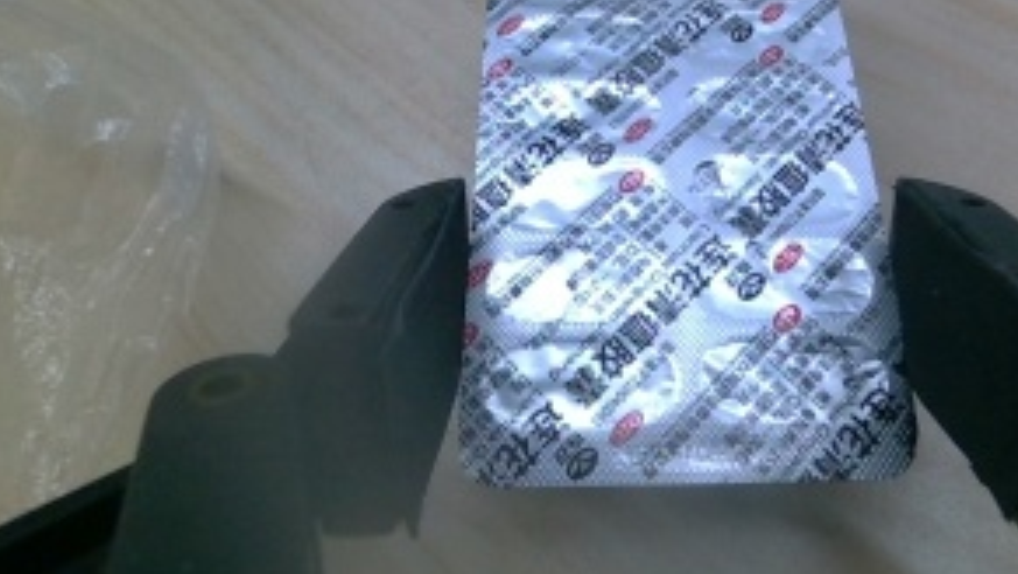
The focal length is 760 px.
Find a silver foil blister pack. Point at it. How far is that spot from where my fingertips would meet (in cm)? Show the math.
Where the fingertips would meet: pixel (674, 232), depth ≈ 11.2 cm
Silver foil blister pack: pixel (683, 351), depth ≈ 8.9 cm
Ahead = object depth - fingertip depth = 8.9 - 11.2 = -2.3 cm
Right of the fingertips ≈ -0.1 cm
Down from the fingertips ≈ 1.3 cm
Straight-line distance = √(ahead² + right² + down²) = √((-2.3)² + (-0.1)² + 1.3²) = 2.6 cm
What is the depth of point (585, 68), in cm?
11.2
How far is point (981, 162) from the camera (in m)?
0.144
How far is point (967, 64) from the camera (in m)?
0.154
